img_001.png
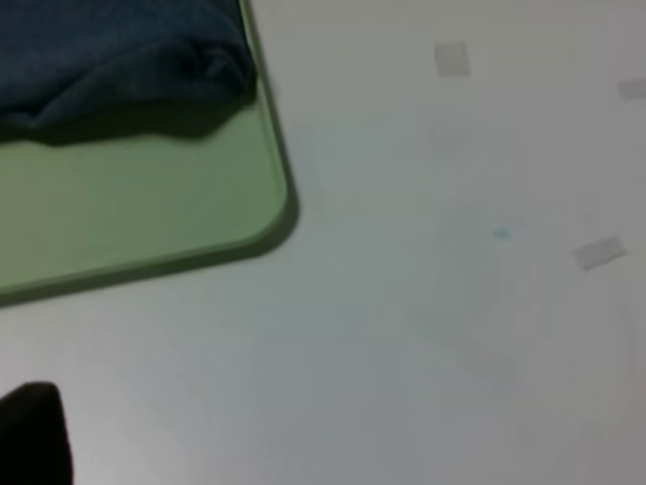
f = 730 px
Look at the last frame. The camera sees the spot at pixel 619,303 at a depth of 38 centimetres.
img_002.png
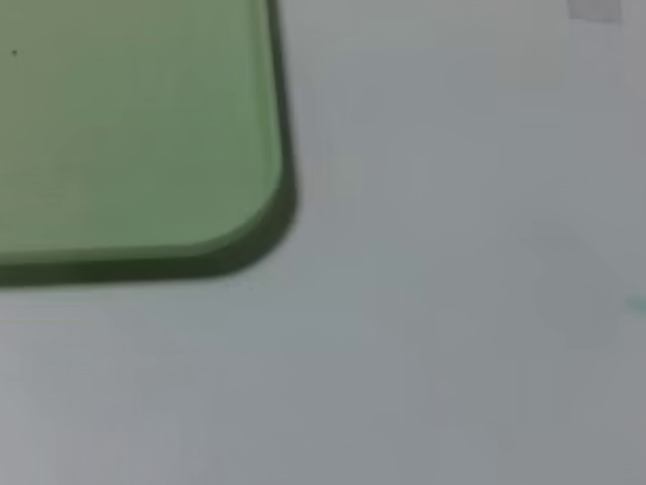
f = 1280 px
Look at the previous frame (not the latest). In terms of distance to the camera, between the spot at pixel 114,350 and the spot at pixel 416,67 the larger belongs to the spot at pixel 416,67.
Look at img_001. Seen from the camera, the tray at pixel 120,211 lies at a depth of 42 centimetres.
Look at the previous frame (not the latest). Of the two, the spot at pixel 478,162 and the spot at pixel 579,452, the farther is the spot at pixel 478,162.
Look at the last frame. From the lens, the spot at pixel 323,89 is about 44 centimetres away.
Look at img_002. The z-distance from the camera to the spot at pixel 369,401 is 38 centimetres.
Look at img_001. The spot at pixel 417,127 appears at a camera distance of 45 centimetres.
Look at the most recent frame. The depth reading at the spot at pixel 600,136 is 44 centimetres.
